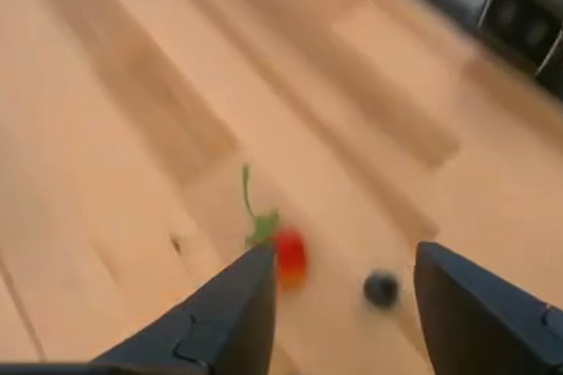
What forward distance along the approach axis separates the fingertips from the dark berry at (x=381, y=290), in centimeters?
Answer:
8.8 cm.
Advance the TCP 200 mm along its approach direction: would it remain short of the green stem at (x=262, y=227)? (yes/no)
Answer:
No.
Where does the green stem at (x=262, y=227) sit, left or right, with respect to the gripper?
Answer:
Left.
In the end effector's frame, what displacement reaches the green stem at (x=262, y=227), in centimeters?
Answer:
Left 3.3 cm, then down 4.9 cm, then forward 12.0 cm.
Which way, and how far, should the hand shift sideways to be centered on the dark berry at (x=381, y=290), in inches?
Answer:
Right 0.8 in.
